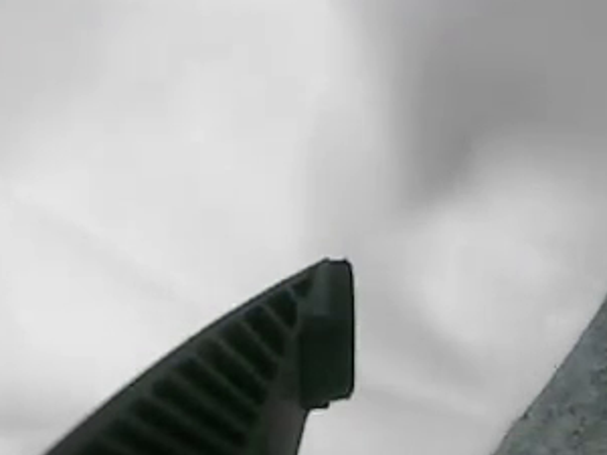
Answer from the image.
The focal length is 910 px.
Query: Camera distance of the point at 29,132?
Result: 0.155 metres
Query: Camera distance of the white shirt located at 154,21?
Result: 0.138 metres
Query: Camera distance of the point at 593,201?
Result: 0.150 metres
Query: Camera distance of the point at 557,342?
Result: 0.172 metres
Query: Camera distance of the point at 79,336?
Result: 0.186 metres
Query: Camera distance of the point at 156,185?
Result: 0.158 metres
